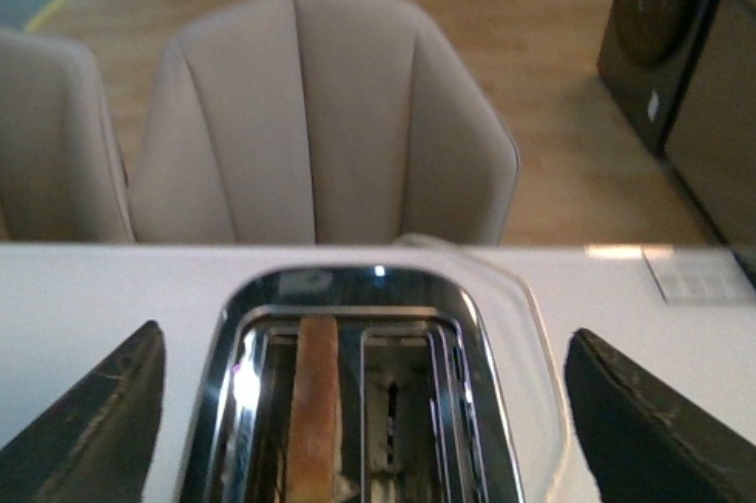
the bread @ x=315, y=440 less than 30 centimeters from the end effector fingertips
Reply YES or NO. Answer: YES
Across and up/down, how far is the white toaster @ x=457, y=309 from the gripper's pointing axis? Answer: Shift 7.2 centimeters right and 15.2 centimeters down.
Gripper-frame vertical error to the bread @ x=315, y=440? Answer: The gripper should go 14.2 centimeters down.
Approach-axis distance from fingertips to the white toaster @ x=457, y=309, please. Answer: Roughly 19.5 centimeters ahead of the tips.
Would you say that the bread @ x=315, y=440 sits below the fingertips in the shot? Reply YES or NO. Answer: YES.
